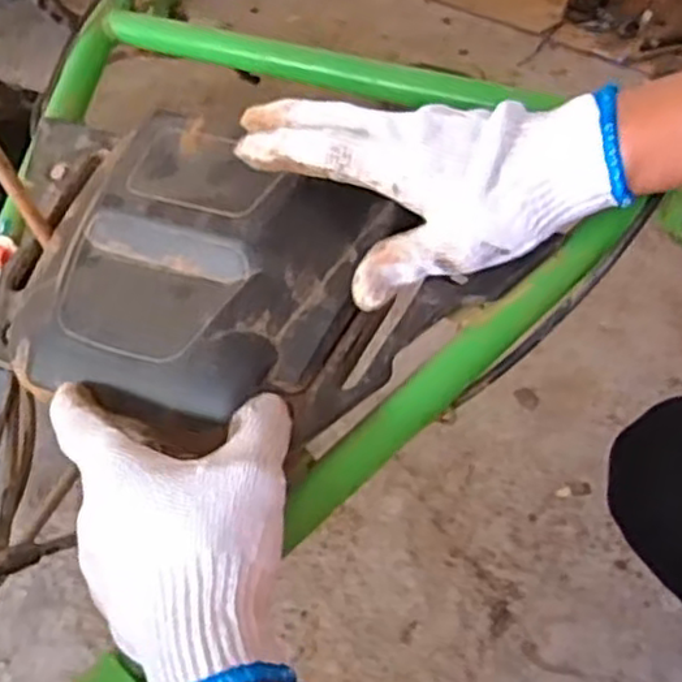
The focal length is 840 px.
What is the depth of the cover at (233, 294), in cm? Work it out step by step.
Opposite edges: (60, 225), (364, 351)
Physical size ≈ 18.5 cm
Size in pixels = √((364 − 60)² + (351 − 225)²) = 329 px
Depth = focal length × physical size ÷ size in pixels = 840 × 18.5 ÷ 329 = 47.2 cm
